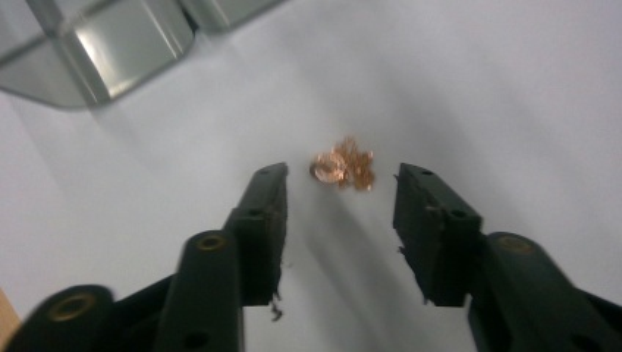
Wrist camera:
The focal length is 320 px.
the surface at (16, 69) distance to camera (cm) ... 13
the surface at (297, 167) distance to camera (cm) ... 13
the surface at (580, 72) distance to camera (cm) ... 14
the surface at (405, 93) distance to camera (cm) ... 14
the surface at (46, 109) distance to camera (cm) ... 13
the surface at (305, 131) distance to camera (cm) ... 13
